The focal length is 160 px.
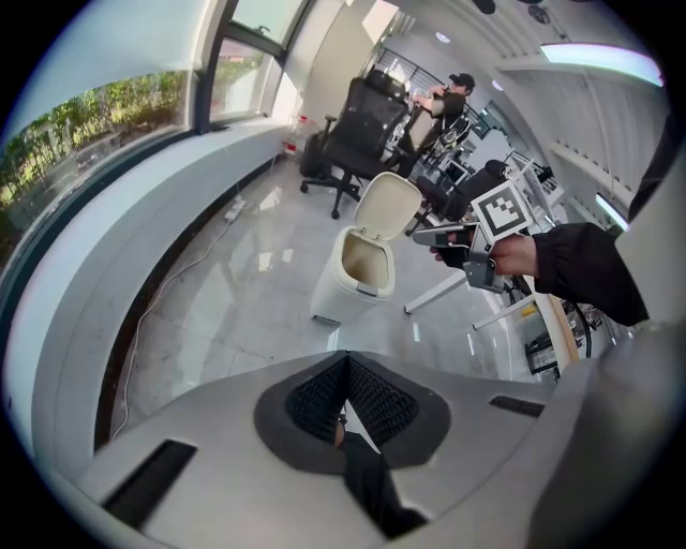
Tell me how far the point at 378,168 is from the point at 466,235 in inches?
43.41

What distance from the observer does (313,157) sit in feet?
4.205

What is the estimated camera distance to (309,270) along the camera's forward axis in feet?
2.867

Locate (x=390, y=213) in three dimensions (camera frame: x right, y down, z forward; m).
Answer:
(0.166, -0.210, 0.545)

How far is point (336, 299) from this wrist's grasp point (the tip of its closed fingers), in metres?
0.402

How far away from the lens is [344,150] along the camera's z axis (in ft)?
3.296

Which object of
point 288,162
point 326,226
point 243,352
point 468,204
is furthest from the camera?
point 288,162

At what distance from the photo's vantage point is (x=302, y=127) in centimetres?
114.8

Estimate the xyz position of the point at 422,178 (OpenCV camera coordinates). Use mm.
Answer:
(842, -1009, 1489)

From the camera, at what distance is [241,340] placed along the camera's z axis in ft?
1.845

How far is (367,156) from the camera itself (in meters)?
1.150

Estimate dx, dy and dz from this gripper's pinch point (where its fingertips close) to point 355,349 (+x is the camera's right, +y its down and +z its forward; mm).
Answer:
(47, 318, 634)

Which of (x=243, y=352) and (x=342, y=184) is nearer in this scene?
(x=243, y=352)

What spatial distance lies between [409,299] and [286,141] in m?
1.713

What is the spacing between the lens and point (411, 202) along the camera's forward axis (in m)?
0.501

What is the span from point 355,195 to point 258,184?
2.624 feet

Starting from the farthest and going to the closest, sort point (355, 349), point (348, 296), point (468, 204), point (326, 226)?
point (468, 204) → point (326, 226) → point (355, 349) → point (348, 296)

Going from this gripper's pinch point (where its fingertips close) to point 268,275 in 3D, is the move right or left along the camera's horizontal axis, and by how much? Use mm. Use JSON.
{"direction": "left", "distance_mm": 381}

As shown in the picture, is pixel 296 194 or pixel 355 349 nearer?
pixel 355 349

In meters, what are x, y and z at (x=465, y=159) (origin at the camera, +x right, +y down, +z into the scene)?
(3.565, -3.336, 3.496)

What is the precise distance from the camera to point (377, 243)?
0.618 metres

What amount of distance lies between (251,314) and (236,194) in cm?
84.8

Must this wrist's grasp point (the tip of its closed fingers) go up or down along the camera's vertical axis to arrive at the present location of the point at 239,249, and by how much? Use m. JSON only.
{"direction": "up", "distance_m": 0.177}

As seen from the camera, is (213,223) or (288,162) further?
(288,162)

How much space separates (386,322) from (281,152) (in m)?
1.731

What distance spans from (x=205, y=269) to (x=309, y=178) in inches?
48.55

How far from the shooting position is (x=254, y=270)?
0.740 m
